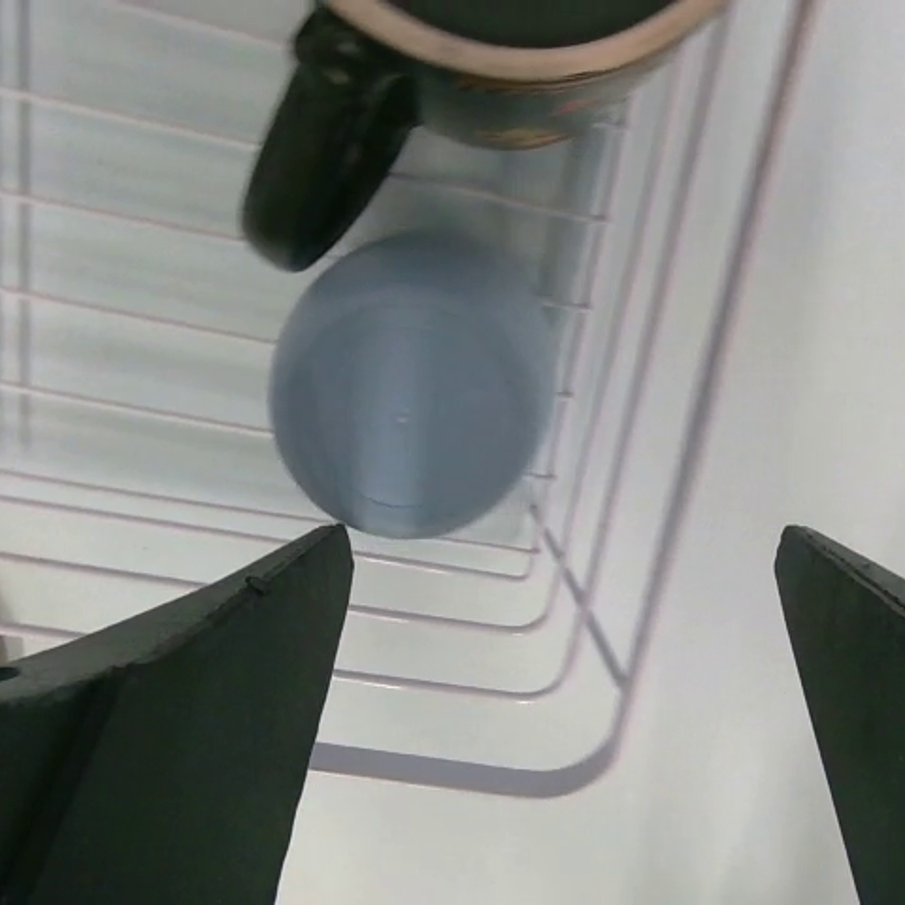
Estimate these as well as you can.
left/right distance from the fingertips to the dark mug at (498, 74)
Left 0.009m.
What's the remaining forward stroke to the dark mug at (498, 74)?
0.049m.
